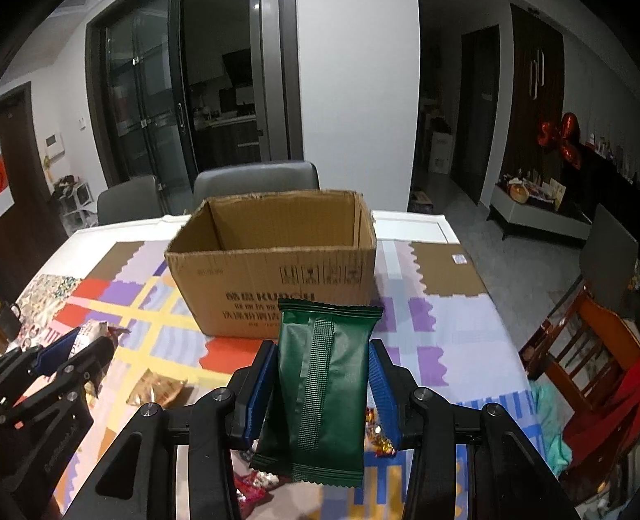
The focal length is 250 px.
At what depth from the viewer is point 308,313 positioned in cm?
12.2

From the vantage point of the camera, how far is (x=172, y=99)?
46.46 inches

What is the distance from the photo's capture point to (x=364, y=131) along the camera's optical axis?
1.19 meters

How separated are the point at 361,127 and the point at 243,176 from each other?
797 millimetres

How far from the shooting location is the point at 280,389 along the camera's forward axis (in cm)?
9.7

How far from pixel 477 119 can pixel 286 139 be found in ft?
7.70

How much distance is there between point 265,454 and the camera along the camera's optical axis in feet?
0.26

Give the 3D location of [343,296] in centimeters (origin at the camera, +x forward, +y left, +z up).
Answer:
(27.5, -2.5, -4.0)

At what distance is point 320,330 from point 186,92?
5.659 feet

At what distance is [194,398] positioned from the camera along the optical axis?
262 millimetres

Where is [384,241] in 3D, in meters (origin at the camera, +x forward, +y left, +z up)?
(0.524, -0.136, 0.040)

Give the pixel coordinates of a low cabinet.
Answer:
(540,209)

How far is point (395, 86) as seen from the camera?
1.01 metres

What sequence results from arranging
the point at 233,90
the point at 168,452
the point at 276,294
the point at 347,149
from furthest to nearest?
the point at 233,90, the point at 347,149, the point at 276,294, the point at 168,452

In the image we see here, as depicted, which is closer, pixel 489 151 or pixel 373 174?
pixel 373 174

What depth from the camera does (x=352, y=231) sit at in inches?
15.43

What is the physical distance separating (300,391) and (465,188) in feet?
10.80

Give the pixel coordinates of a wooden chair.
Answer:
(585,345)

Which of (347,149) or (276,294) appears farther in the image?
(347,149)
